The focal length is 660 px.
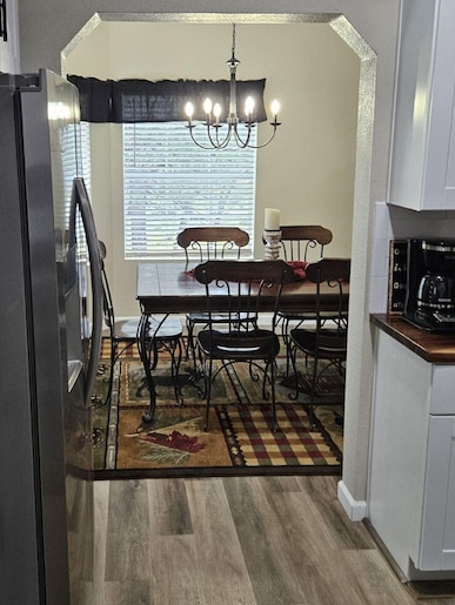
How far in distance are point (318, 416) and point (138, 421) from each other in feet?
3.54

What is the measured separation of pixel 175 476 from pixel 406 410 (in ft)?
4.14

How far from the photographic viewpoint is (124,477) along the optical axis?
323 cm

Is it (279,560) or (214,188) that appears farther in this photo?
(214,188)

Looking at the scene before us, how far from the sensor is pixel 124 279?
18.0 ft

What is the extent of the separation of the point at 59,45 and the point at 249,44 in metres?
3.13

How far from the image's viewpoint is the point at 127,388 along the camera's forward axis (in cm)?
442

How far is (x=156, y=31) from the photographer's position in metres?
5.04

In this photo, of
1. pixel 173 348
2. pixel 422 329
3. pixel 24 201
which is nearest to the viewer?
pixel 24 201

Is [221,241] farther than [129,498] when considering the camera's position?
Yes

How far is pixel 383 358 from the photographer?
2.72 meters

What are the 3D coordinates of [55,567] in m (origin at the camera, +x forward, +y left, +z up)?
(1.83, 0.48, -0.73)

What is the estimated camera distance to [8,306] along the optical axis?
1649mm

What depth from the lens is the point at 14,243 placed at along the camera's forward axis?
1.61 meters

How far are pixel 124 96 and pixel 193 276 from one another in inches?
70.0

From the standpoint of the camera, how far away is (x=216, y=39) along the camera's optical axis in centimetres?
512

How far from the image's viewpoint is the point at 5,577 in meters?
1.80

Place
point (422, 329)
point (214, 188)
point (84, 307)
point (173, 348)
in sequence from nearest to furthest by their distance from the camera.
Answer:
point (84, 307)
point (422, 329)
point (173, 348)
point (214, 188)

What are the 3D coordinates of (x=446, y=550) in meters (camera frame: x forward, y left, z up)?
(2.44, -0.77, -0.88)

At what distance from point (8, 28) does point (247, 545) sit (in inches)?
85.2

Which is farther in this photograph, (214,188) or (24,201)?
(214,188)

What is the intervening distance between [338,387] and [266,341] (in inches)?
38.1

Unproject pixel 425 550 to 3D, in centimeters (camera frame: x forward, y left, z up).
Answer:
(243, -69, -87)
